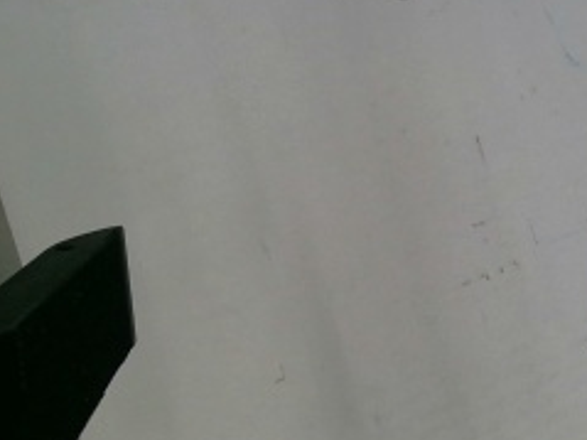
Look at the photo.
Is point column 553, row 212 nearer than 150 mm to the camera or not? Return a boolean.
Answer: False
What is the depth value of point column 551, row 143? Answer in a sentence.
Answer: The camera is 282 mm from point column 551, row 143.
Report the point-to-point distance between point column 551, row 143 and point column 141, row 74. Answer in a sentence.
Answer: It comes to 218 mm.
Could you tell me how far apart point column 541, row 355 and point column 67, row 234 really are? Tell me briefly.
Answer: Approximately 249 mm.
